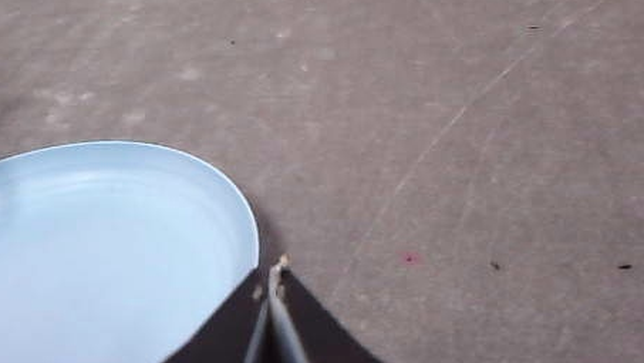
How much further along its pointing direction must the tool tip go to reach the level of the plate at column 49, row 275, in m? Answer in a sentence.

Projected onto the approach axis, the distance from the fingertips to the plate at column 49, row 275 comes to 0.154 metres.

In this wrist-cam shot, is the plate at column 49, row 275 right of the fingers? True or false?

false

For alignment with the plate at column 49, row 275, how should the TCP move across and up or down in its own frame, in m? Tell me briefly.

Move 0.106 metres left and 0.091 metres down.

